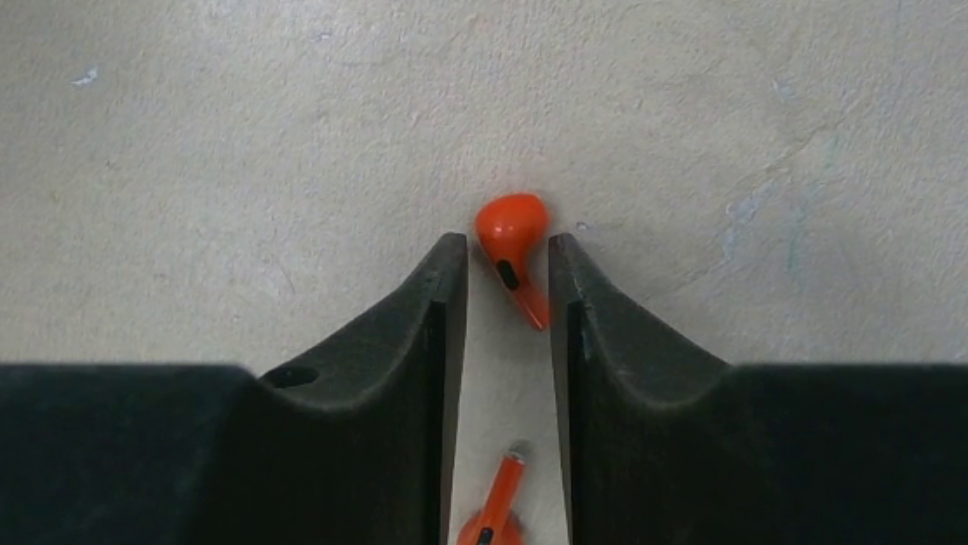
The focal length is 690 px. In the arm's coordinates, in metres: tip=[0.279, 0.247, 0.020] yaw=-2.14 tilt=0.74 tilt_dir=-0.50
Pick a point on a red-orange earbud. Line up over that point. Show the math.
Red-orange earbud: at (510, 227)
Where the gripper would land: (508, 247)
Offset right in the image ≈ 0.000 m
Offset up in the image ≈ 0.005 m
Image right, in the arm's axes = (cos(yaw), sin(yaw)) = (cos(-2.14), sin(-2.14)) = (-0.539, -0.842)
Image up, in the arm's axes = (-sin(yaw), cos(yaw)) = (0.842, -0.539)
Move = offset right * image right + offset up * image up = 0.000 * (-0.539, -0.842) + 0.005 * (0.842, -0.539) = (0.004, -0.003) m
New position = tip + move = (0.279, 0.247) + (0.004, -0.003) = (0.283, 0.244) m
Length of the move = sqrt(0.004^2 + (-0.003)^2) = 0.005 m
Lined up already (within 0.02 m)? 0.005 < 0.02, so yes
